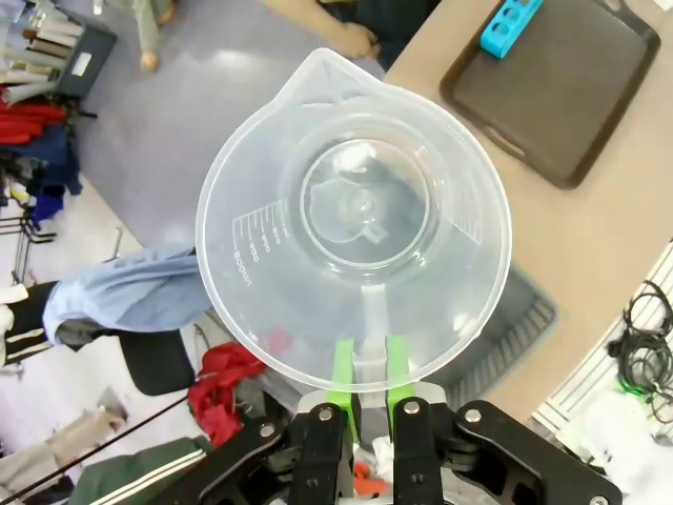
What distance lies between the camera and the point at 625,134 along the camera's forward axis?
50.7cm

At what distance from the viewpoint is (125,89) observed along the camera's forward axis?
1.992 meters

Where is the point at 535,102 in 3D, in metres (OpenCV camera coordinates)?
(0.331, -0.264, 0.551)

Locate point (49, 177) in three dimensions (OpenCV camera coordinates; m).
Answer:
(-2.008, -0.562, 2.062)

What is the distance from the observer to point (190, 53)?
5.923 feet

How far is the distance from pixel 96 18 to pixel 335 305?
2.832 meters

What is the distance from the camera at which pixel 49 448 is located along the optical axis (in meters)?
1.717

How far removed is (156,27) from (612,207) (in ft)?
7.465

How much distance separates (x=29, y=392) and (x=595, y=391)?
4643 millimetres

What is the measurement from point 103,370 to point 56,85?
6.620ft

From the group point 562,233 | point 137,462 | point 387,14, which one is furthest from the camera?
point 137,462

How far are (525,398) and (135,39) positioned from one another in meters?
2.713

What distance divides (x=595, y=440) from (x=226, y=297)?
2.817 ft

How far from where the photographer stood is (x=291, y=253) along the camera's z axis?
16.2 cm

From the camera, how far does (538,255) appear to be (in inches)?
23.20

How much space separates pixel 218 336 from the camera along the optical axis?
1.903 meters

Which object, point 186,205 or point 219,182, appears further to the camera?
point 186,205

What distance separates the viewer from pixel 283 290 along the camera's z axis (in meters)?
0.144

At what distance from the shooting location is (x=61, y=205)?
7.512 ft

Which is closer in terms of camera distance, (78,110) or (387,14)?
(387,14)

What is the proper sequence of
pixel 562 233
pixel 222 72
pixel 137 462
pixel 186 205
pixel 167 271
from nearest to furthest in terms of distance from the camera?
pixel 562 233 → pixel 137 462 → pixel 167 271 → pixel 222 72 → pixel 186 205

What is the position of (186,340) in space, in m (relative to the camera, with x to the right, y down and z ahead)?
(-0.852, 0.455, 1.978)

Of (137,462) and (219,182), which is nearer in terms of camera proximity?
(219,182)
